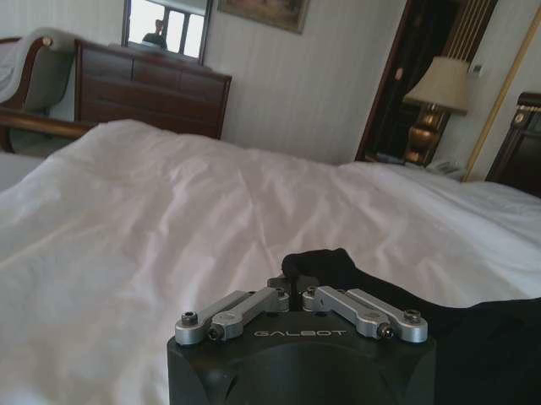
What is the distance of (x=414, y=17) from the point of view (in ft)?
10.081

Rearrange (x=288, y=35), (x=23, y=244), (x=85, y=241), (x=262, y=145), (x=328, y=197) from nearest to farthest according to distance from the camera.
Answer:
(x=23, y=244) < (x=85, y=241) < (x=328, y=197) < (x=288, y=35) < (x=262, y=145)

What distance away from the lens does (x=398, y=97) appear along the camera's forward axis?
326.8 cm

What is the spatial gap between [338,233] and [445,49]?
97.94 inches

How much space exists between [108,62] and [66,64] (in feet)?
1.141

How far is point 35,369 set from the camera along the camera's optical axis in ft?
1.000

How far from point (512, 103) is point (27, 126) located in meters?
2.465

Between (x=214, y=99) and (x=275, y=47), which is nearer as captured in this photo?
(x=214, y=99)

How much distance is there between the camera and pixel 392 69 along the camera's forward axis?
3237mm

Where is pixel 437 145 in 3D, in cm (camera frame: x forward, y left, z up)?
(251.4, -125.4, 46.5)

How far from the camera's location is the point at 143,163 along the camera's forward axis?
94.0 cm

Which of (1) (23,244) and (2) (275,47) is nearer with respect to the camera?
(1) (23,244)

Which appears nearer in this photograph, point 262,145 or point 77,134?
point 77,134

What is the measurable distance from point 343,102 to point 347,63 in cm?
37.0

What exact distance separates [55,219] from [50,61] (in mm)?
2377

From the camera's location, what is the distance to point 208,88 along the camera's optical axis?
2.676m

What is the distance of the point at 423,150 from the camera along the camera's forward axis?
2.345m

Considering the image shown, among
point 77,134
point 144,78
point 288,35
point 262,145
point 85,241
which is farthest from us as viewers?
point 262,145

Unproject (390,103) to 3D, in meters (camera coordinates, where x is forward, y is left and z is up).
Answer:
(3.308, -1.178, 1.032)

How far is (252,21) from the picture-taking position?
296.8cm

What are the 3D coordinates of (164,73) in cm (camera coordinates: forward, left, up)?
(256.9, 82.9, 103.1)

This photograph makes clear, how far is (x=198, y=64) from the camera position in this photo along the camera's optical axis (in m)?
2.945

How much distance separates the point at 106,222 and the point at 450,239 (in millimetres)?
841
